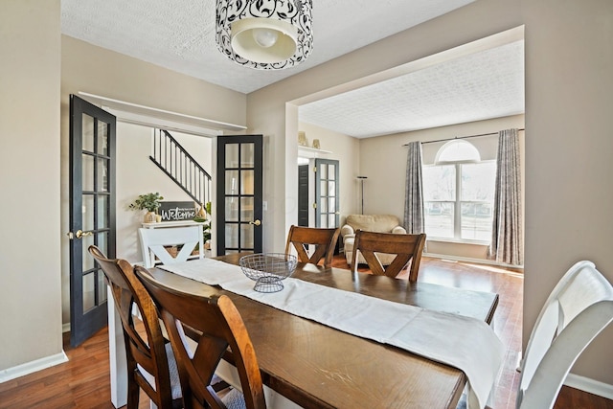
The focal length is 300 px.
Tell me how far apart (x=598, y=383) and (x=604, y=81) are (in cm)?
181

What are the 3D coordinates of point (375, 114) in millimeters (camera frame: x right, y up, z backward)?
(1188, 1540, -5070)

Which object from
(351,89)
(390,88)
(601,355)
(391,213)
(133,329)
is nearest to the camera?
(133,329)

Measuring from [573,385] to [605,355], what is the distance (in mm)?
274

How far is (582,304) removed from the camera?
71 centimetres

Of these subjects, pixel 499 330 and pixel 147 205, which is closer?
pixel 499 330

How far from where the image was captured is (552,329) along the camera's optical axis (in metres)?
0.93

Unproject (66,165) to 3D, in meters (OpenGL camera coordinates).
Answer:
(-2.14, 0.35, -2.64)

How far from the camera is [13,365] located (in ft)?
6.51

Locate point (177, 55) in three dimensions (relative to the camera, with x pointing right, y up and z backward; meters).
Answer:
(-1.31, 1.52, -3.02)

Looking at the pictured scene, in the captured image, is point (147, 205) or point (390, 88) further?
point (147, 205)

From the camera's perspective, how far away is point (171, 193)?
615cm

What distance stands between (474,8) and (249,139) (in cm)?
264

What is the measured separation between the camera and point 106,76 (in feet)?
9.53

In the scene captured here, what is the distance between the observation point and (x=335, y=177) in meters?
6.52

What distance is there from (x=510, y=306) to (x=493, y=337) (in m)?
3.01

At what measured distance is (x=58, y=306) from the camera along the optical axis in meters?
2.17

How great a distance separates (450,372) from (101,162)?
3.21 metres

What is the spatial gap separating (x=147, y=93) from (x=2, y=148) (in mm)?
1538

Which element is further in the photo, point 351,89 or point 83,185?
point 351,89

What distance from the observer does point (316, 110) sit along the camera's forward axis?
4922mm

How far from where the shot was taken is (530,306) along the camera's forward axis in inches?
80.0

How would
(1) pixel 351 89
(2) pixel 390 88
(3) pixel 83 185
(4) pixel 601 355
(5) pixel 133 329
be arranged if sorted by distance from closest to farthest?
(5) pixel 133 329 < (4) pixel 601 355 < (3) pixel 83 185 < (1) pixel 351 89 < (2) pixel 390 88
